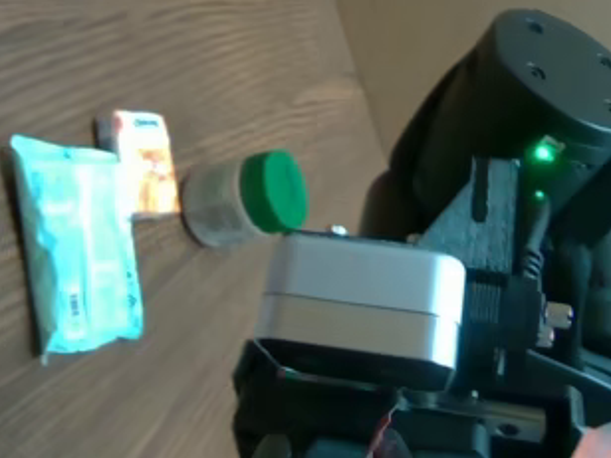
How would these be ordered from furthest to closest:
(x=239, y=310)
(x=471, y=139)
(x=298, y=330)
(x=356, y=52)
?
(x=356, y=52), (x=239, y=310), (x=471, y=139), (x=298, y=330)

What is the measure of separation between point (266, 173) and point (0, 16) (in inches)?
7.99

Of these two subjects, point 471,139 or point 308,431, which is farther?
point 471,139

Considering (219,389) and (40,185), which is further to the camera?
(219,389)

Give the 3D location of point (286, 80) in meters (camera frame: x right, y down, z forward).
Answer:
(-0.021, -0.171, 0.746)

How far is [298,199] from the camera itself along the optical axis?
524mm

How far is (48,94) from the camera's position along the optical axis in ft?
1.401

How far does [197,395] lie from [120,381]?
8.3cm

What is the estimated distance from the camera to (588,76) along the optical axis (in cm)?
19.6

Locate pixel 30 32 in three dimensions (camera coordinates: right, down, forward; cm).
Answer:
(-17.9, -12.8, 42.4)

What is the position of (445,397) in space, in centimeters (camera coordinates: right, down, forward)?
(4.0, 4.9, 18.4)

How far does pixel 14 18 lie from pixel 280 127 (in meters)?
0.334

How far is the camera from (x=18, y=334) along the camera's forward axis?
0.372 metres

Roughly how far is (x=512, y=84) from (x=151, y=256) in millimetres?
354

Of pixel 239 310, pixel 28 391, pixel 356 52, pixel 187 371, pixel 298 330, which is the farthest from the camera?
pixel 356 52

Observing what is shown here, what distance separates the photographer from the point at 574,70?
0.637 ft

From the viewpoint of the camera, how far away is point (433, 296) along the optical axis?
0.422 ft

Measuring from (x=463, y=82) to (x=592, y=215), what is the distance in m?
0.064

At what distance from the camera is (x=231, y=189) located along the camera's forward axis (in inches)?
19.66

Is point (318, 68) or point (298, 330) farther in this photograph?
point (318, 68)

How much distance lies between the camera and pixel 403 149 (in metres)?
0.224

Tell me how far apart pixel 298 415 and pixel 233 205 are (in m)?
0.333

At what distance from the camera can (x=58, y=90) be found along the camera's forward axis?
0.435 meters
